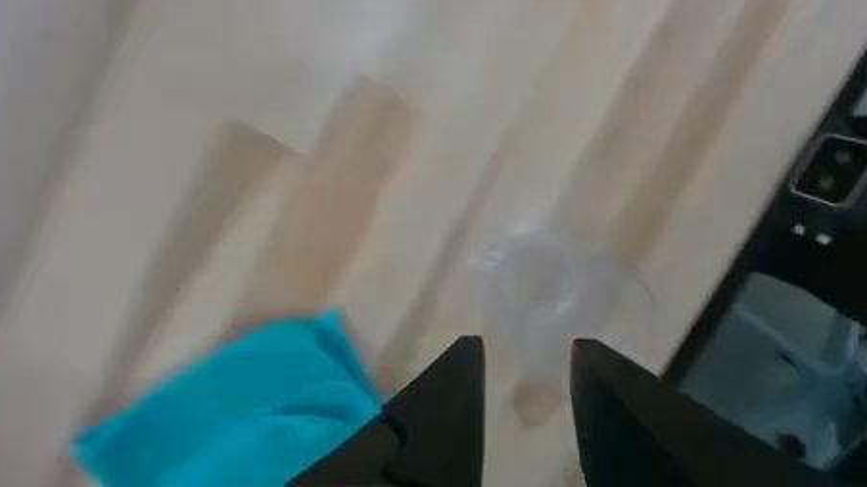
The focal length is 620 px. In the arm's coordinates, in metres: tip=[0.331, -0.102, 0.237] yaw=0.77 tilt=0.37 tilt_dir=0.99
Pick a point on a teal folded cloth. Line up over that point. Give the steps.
Teal folded cloth: at (229, 422)
Spot straight below the gripper: (334, 178)
Error right in the picture ≈ -0.065 m
Error up in the picture ≈ -0.128 m
Picture right, in the arm's axes = (cos(yaw), sin(yaw)) = (cos(0.77), sin(0.77)) = (0.718, 0.696)
Picture up, in the arm's axes = (-sin(yaw), cos(yaw)) = (-0.696, 0.718)
Move = error right * picture right + error up * picture up = -0.065 * (0.718, 0.696) + (-0.128) * (-0.696, 0.718) = (0.042, -0.137) m
Goal = tip + move = (0.331, -0.102) + (0.042, -0.137) = (0.373, -0.239) m
Length of the move = sqrt(0.042^2 + (-0.137)^2) = 0.143 m
Lined up before moving (within 0.02 m)? 0.143 >= 0.02, so no
